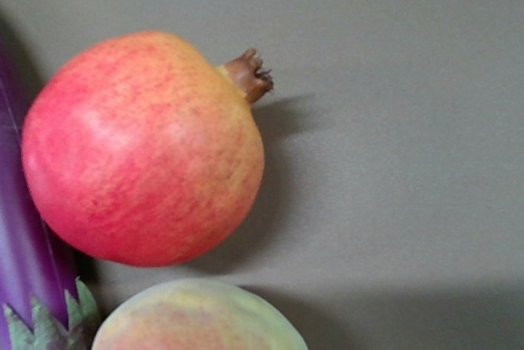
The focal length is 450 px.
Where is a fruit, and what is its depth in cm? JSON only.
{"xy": [143, 151], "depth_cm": 13.0}
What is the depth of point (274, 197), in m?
0.186
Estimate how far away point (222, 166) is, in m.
0.140
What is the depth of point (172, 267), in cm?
19.5
